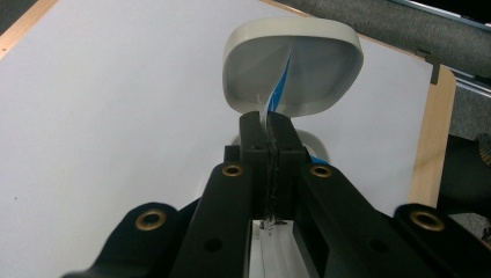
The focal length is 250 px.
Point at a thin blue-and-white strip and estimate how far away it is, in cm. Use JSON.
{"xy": [279, 87], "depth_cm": 14.8}
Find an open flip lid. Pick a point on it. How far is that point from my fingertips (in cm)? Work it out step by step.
Where the fingertips would meet: at (267, 143), depth: about 11.2 cm
Open flip lid: at (323, 55), depth: about 12.9 cm
Forward = object depth - fingertip depth = 12.9 - 11.2 = 1.7 cm
Right of the fingertips: about 3.0 cm
Down from the fingertips: about -4.5 cm
Total distance = sqrt(forward^2 + right^2 + down^2) = sqrt(1.7^2 + 3.0^2 + (-4.5)^2) = 5.7 cm
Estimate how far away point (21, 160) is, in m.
0.265
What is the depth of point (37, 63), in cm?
30.8
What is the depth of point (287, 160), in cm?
8.9
